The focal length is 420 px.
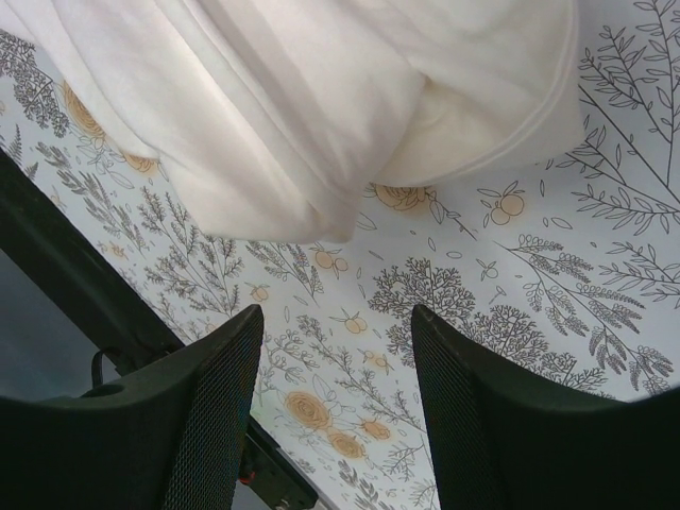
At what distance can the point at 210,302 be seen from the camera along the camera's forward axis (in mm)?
306

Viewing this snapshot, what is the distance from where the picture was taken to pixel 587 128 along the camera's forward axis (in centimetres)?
15.9

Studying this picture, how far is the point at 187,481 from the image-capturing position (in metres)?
0.078

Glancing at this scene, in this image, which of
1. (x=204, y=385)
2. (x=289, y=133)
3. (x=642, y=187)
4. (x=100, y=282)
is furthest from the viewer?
(x=100, y=282)

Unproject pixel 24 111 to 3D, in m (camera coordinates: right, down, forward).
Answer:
(-0.220, -0.104, 0.288)

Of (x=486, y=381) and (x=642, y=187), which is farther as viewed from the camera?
(x=642, y=187)

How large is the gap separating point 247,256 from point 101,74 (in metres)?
0.155

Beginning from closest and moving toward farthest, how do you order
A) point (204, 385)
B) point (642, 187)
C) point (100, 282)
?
point (204, 385)
point (642, 187)
point (100, 282)

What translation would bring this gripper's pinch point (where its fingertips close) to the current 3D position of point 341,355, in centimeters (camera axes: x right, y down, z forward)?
(0.2, 4.4, 12.8)

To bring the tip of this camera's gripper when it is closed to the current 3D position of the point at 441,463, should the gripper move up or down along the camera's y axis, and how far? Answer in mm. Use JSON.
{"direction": "down", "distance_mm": 34}

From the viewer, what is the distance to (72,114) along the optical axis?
270mm

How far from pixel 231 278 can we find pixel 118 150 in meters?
0.110

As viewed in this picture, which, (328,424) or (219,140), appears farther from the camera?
(328,424)

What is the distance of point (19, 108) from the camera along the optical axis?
0.948 feet

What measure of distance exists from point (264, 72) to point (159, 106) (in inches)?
1.27

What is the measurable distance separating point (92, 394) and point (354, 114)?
0.315ft

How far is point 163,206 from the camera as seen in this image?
277mm

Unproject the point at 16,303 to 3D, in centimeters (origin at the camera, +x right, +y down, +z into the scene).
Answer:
(-35.1, 4.7, 44.6)

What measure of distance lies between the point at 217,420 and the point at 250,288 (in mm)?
190

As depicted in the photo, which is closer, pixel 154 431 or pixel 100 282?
pixel 154 431

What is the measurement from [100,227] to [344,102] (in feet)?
0.884

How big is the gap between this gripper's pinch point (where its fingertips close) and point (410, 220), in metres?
0.080

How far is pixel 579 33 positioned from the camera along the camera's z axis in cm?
14.6

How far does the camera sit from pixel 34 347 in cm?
48.6

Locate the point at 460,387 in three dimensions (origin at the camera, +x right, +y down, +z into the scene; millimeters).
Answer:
(26, 27, 89)

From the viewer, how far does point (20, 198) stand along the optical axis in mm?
342

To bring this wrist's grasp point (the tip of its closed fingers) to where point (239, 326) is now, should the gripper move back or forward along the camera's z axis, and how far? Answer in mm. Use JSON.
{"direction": "back", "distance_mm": 29}
